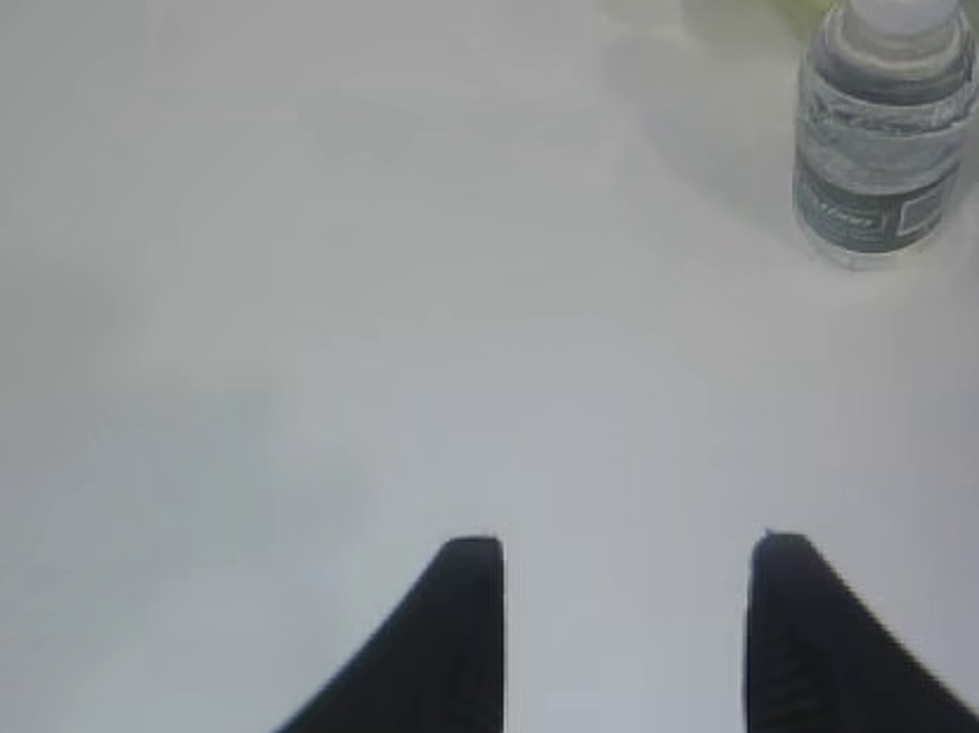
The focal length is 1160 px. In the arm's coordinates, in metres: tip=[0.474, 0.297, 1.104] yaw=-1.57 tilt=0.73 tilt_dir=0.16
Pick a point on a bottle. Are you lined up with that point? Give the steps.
Bottle: pixel (892, 62)
Spot straight below the gripper: (732, 711)
Offset right in the picture: about 0.056 m
Offset up in the picture: about 0.175 m
Picture right, in the arm's axes = (cos(yaw), sin(yaw)) = (cos(-1.57), sin(-1.57)) = (0.001, -1.000)
Picture up, in the arm's axes = (-sin(yaw), cos(yaw)) = (1.000, 0.001)
Move = offset right * picture right + offset up * picture up = 0.056 * (0.001, -1.000) + 0.175 * (1.000, 0.001) = (0.175, -0.056) m
Target = tip + move = (0.474, 0.297) + (0.175, -0.056) = (0.649, 0.241) m
Distance to move = sqrt(0.175^2 + (-0.056)^2) = 0.184 m
Lined up (within 0.02 m)? 0.184 >= 0.02, so no
